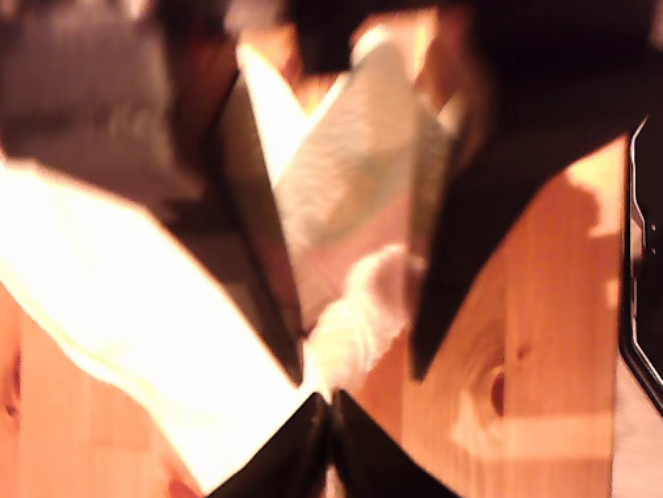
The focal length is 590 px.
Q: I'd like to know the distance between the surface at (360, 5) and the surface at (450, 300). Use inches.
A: The distance is about 2.4 in.
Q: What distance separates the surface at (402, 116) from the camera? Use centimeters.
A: That's 15.9 cm.
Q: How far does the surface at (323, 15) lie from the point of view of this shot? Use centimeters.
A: Around 9.1 cm.
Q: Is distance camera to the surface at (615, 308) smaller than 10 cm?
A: nope
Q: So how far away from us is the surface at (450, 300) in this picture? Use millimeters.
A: Close to 122 mm.
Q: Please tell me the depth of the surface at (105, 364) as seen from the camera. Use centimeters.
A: Its depth is about 33.2 cm.
